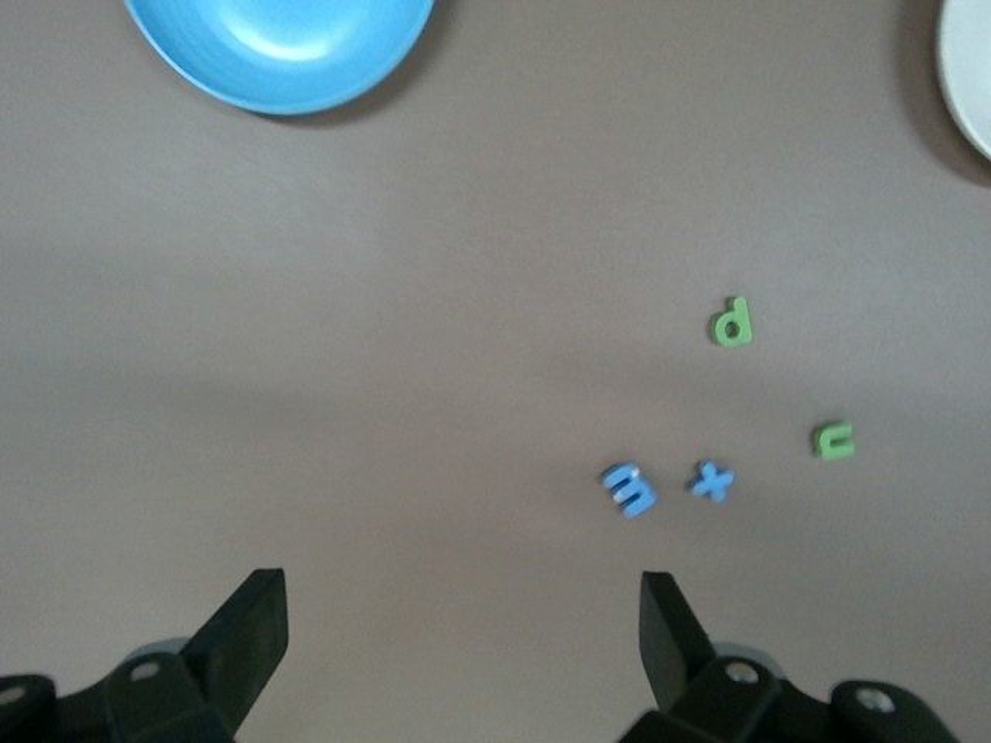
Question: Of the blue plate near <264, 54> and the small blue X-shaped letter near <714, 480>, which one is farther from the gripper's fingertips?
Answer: The blue plate.

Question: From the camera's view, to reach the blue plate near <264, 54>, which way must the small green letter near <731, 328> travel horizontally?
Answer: Left.

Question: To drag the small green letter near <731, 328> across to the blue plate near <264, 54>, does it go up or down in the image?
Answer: Up.

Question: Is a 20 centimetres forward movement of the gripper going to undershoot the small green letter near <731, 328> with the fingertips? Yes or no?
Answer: Yes.

